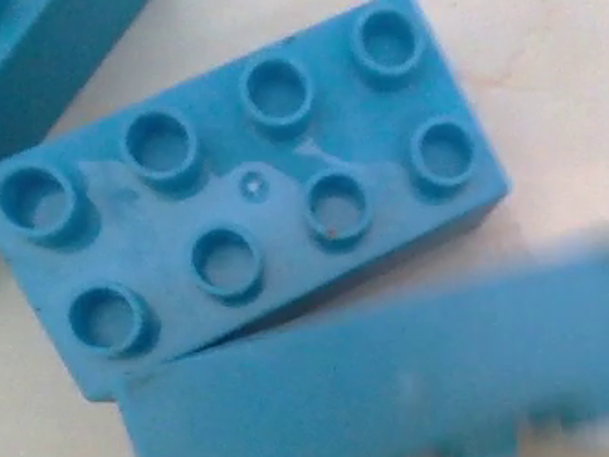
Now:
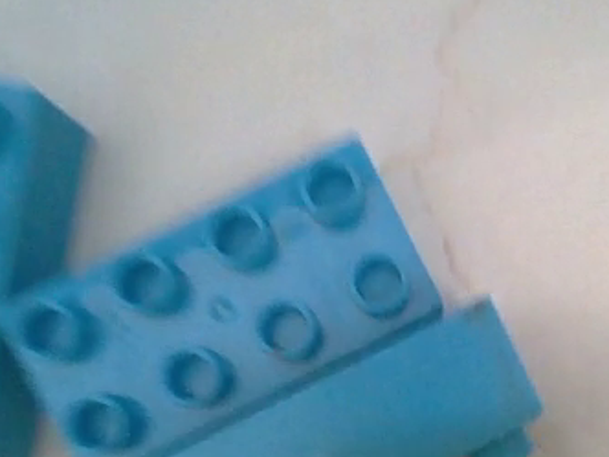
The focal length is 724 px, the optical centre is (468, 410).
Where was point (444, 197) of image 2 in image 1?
[499, 124]
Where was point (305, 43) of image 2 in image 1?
out of view
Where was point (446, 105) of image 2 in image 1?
[529, 30]
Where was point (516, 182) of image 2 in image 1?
[577, 136]
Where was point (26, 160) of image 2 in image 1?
out of view
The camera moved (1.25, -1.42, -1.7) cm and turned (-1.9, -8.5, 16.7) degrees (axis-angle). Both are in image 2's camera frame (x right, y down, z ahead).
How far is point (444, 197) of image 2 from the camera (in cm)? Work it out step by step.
In image 1: (499, 124)
Lens distortion: small
Corrected for the turn = (499, 124) rotated by (1.9, 8.5, -16.7) degrees = (518, 81)
Parallax in y = 81 − 197 = -116 px
Pixels from centre = 81 − 410 = -329 px
Depth = (focal length × move down − pixels from centre × move ahead) ÷ parallax = (724 × (-1.42) − (-329) × (-1.7)) ÷ (-116) = (-1028.08 − 559.3) ÷ (-116) = -1587.38 ÷ (-116) = 13.7 cm
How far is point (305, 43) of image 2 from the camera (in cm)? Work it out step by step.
In image 1: out of view, so can't triangulate
Estimated depth ≈ 13.4 cm
